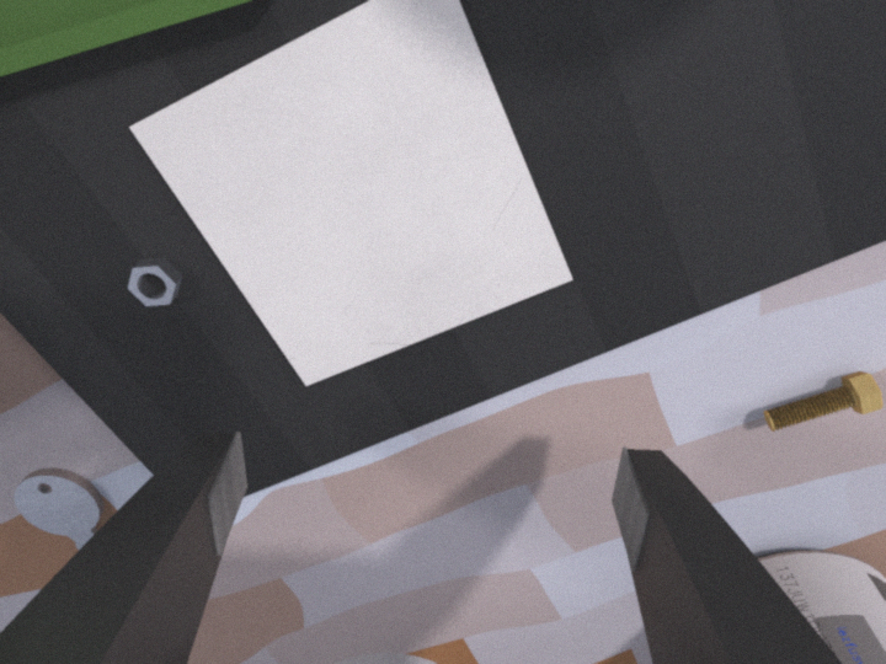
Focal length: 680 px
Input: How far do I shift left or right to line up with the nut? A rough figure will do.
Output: 7 centimetres to the left
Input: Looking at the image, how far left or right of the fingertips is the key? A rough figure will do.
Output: 11 centimetres to the left
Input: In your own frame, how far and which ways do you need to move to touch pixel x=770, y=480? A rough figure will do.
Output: 9 centimetres to the right / 3 centimetres down / 3 centimetres forward
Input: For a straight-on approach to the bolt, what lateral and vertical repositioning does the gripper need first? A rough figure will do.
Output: 10 centimetres to the right / 0 centimetres up
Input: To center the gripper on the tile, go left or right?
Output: left
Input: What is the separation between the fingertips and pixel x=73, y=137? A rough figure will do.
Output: 10 centimetres
